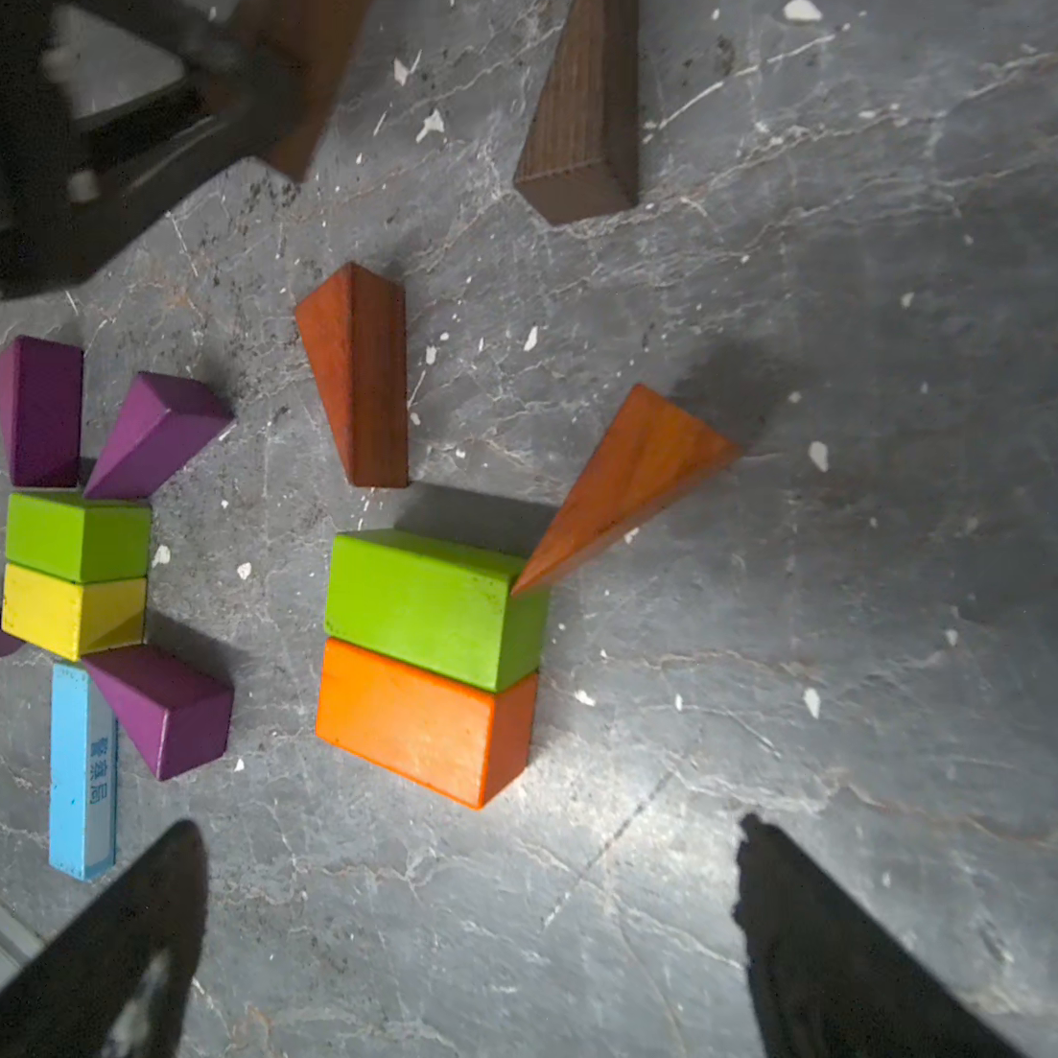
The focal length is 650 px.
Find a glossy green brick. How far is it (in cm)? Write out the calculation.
Location: (417, 599)
Edges: (329, 584), (544, 633)
Apparent span = sqrt((544 - 329)^2 + (633 - 584)^2) = 221 px
Actual span: about 6.5 cm
Depth = focal length * actual span / apparent span = 650 * 6.5 / 221 = 19.1 cm
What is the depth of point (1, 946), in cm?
34.2
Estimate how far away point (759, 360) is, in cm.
16.8
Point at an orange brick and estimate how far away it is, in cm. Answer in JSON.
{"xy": [443, 732], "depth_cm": 17.7}
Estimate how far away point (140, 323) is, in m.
0.294
